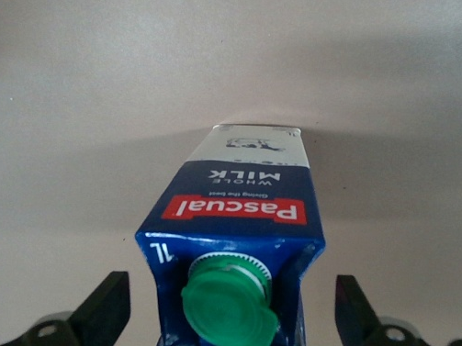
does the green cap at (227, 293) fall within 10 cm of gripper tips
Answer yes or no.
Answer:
Yes.
